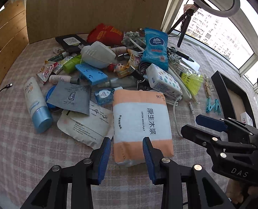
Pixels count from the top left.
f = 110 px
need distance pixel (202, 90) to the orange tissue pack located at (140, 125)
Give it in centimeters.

26.6

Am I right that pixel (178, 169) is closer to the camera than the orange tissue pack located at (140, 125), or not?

yes

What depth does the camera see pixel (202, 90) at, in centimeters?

27.9

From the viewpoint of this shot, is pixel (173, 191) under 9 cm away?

yes

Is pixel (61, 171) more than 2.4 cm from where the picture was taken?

yes

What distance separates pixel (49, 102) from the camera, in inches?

5.0

